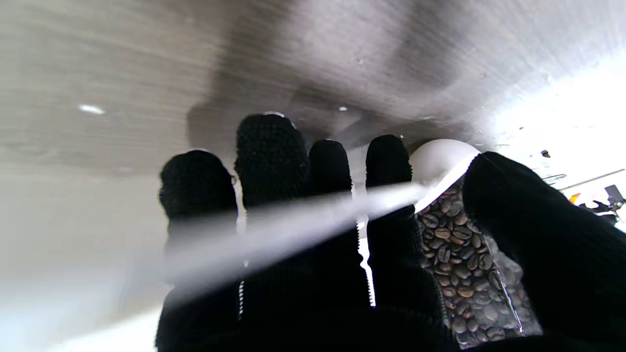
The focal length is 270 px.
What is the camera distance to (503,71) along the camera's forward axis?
9.6 centimetres

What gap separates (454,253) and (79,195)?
250 millimetres

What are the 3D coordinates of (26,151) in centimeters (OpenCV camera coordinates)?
(-8.1, -0.6, 7.2)

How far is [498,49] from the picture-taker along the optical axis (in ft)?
0.275

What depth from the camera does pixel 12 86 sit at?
2.11 inches

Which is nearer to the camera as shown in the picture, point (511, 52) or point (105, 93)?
point (105, 93)

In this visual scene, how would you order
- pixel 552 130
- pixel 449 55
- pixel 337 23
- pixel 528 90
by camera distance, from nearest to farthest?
pixel 337 23 → pixel 449 55 → pixel 528 90 → pixel 552 130

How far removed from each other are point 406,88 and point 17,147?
115mm

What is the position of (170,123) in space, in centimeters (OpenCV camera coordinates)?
(-4.3, -1.4, 7.7)

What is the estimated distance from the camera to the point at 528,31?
79 millimetres

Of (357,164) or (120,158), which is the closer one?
(120,158)

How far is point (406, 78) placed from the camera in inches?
3.39

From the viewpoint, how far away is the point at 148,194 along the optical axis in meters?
0.114

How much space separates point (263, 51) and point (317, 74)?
0.69 inches

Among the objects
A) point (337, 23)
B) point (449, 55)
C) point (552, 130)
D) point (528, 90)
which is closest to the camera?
point (337, 23)

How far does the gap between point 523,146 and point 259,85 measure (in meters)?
0.211

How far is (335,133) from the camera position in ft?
0.355

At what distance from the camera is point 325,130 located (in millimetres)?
104

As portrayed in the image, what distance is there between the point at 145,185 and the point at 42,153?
3.5cm

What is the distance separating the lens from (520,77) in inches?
4.07

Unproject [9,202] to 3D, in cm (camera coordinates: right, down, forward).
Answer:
(-10.9, 1.0, 9.1)

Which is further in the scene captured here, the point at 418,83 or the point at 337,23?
the point at 418,83

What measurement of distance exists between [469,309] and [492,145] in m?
0.138
